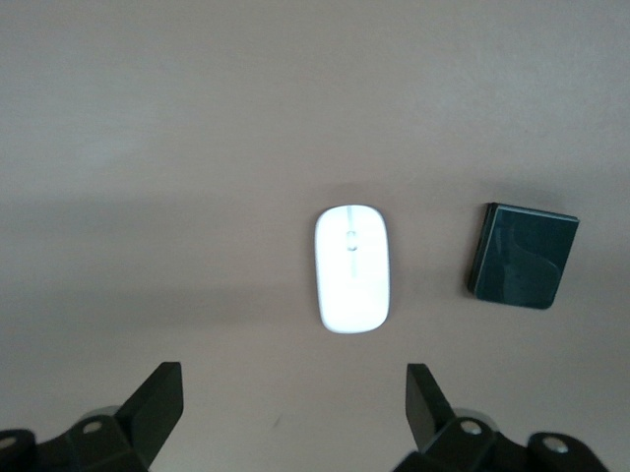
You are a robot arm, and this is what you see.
1. At which pixel can you see the mouse, and how far away, in centimetres?
(352, 267), 30.9 centimetres
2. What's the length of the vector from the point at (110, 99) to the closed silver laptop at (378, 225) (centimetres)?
Closed silver laptop not visible.
